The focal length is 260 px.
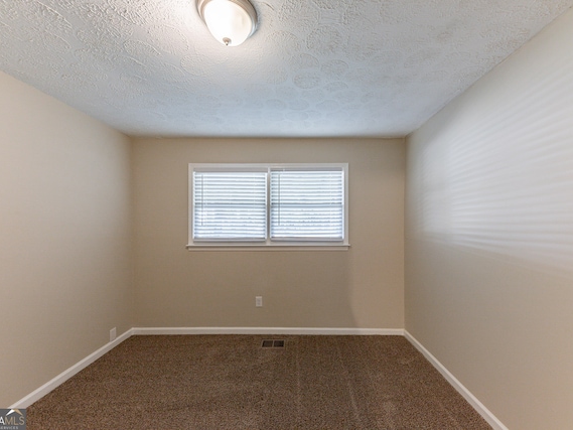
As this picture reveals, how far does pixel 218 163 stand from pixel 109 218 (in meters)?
1.33

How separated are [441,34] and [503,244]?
51.3 inches

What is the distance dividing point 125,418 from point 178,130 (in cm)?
262

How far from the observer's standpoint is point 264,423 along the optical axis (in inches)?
69.9

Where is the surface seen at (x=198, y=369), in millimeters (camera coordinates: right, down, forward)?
(-816, 1434, 2417)

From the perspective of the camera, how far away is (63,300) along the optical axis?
221 centimetres

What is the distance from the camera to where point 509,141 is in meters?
1.64

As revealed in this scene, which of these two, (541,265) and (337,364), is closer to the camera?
(541,265)

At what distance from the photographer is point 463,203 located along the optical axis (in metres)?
2.08

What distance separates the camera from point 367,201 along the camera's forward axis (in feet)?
10.5

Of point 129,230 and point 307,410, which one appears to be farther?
point 129,230

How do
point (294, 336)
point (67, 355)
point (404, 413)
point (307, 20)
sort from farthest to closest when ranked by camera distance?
point (294, 336), point (67, 355), point (404, 413), point (307, 20)

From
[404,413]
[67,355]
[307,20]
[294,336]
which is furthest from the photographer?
[294,336]

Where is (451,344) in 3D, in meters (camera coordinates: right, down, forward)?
(1.39, 1.09, 2.21)

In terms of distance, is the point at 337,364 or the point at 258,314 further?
the point at 258,314

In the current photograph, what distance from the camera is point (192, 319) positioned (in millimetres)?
3201

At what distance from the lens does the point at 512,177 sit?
1.61 metres

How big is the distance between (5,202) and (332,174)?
9.62 feet

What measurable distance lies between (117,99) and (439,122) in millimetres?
2838

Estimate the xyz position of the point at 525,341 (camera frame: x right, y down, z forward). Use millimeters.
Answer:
(1385, 737, 1527)

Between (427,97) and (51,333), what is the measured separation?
3.61 m

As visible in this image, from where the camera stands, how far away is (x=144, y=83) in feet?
6.20

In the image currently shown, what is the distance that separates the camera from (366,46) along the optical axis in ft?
4.88
